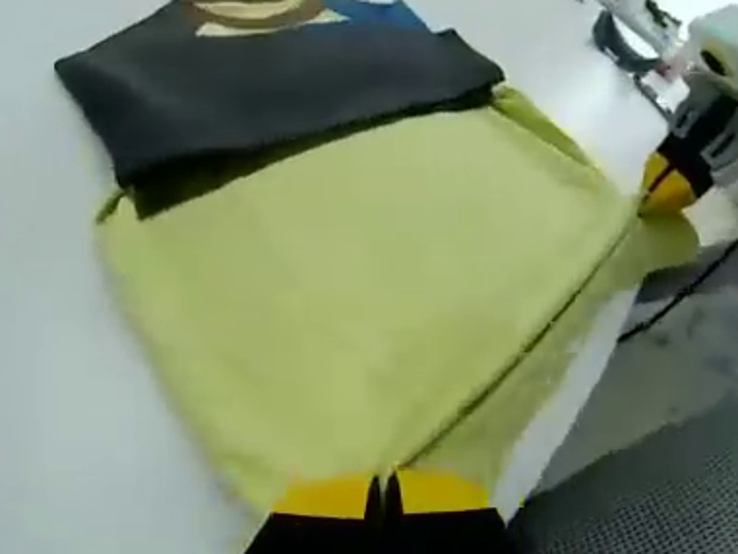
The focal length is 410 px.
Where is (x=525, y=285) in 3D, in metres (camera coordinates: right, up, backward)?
(0.082, -0.004, -0.204)

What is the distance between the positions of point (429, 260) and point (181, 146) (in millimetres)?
127

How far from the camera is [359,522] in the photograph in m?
0.081

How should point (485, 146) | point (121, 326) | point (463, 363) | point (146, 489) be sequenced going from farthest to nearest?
point (485, 146)
point (463, 363)
point (121, 326)
point (146, 489)

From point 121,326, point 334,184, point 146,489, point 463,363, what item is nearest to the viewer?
point 146,489

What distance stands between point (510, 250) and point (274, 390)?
146 millimetres

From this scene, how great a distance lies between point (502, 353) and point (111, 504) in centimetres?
17.2

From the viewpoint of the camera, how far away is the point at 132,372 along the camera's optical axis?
0.134 metres

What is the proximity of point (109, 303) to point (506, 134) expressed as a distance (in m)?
0.284

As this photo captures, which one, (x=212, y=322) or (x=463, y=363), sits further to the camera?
(x=463, y=363)

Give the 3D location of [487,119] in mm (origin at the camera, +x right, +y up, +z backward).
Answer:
(91, 123, -294)

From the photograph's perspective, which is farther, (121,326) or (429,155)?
(429,155)

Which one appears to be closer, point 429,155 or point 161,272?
point 161,272

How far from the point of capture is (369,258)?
7.16 inches

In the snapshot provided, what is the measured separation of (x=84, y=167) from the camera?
0.166m

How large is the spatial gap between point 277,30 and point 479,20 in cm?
31.3

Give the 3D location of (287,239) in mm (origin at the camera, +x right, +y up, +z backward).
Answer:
(-35, 16, -174)

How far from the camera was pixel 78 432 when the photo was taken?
0.379 ft

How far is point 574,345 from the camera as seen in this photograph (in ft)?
0.699

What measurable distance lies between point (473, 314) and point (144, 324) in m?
0.140

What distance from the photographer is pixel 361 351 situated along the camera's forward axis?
15.6cm

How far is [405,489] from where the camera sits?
93 millimetres

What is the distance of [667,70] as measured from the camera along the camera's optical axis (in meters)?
0.934
